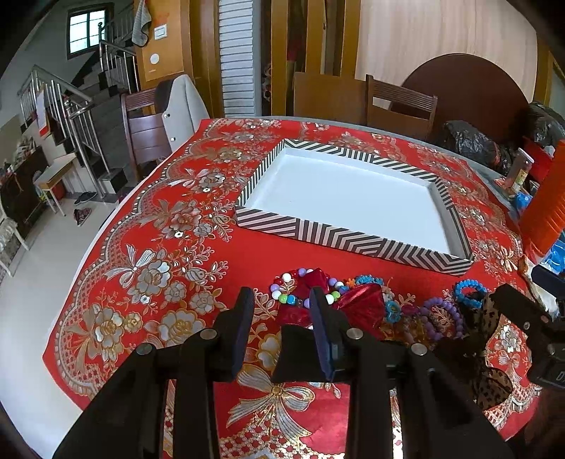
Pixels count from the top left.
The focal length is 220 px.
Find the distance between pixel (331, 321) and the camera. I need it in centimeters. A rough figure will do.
9 cm

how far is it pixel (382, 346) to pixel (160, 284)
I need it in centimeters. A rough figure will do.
24 cm

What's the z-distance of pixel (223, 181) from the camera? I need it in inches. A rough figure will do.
14 in

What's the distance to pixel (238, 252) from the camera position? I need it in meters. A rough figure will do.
0.26 m

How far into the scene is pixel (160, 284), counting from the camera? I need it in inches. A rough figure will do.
9 in

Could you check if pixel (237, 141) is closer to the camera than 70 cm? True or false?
true

